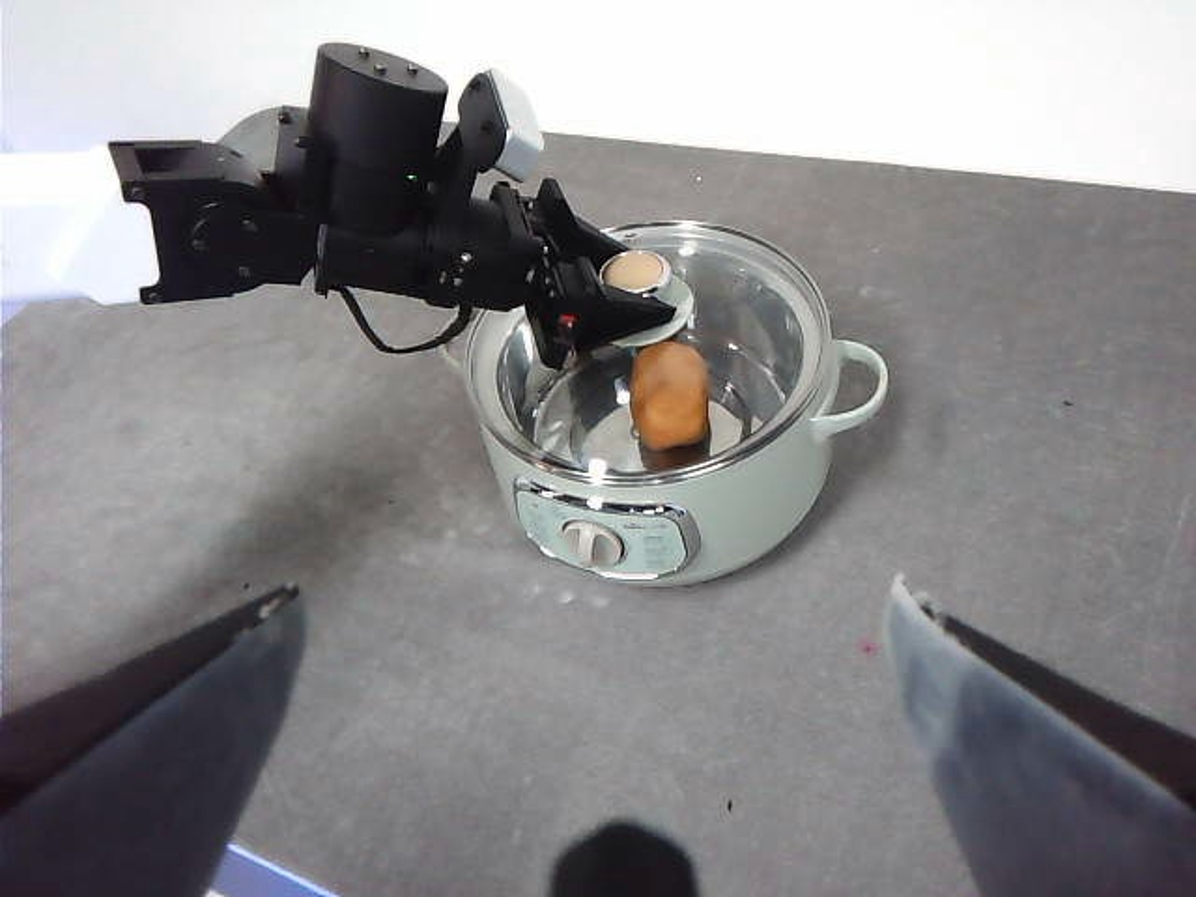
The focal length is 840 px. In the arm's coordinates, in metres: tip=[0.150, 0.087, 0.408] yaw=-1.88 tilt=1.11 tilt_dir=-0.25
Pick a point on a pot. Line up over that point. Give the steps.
Pot: pixel (750, 507)
Going straight down, the gripper lands: below the picture
Error right in the picture ≈ 0.049 m
Error up in the picture ≈ 0.247 m
Picture right, in the arm's axes = (cos(yaw), sin(yaw)) = (cos(-1.88), sin(-1.88)) = (-0.304, -0.953)
Picture up, in the arm's axes = (-sin(yaw), cos(yaw)) = (0.953, -0.304)
Move = error right × picture right + error up × picture up = 0.049 × (-0.304, -0.953) + 0.247 × (0.953, -0.304) = (0.220, -0.122) m
New position = tip + move = (0.150, 0.087) + (0.220, -0.122) = (0.370, -0.035) m
Length of the move = √(0.220² + (-0.122)²) = 0.252 m
Lined up before the move (within 0.02 m)? 0.252 ≥ 0.02, so no
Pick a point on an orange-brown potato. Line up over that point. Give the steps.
Orange-brown potato: pixel (669, 398)
Going straight down, the gripper lands: below the picture
Error right in the picture ≈ 0.004 m
Error up in the picture ≈ 0.331 m
Picture right, in the arm's axes = (cos(yaw), sin(yaw)) = (cos(-1.88), sin(-1.88)) = (-0.304, -0.953)
Picture up, in the arm's axes = (-sin(yaw), cos(yaw)) = (0.953, -0.304)
Move = error right × picture right + error up × picture up = 0.004 × (-0.304, -0.953) + 0.331 × (0.953, -0.304) = (0.314, -0.104) m
New position = tip + move = (0.150, 0.087) + (0.314, -0.104) = (0.464, -0.017) m
Length of the move = √(0.314² + (-0.104)²) = 0.331 m
Lined up before the move (within 0.02 m)? 0.331 ≥ 0.02, so no
